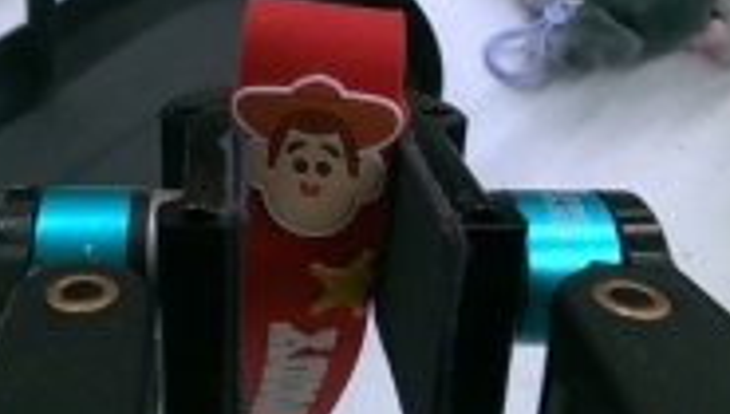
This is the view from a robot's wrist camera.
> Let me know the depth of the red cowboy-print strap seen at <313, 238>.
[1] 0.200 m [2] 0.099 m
[2] 0.099 m
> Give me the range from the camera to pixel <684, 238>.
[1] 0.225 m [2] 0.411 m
[2] 0.411 m
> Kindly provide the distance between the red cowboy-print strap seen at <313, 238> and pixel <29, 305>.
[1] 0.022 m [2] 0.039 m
[2] 0.039 m
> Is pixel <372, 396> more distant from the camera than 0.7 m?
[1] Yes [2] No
[2] No
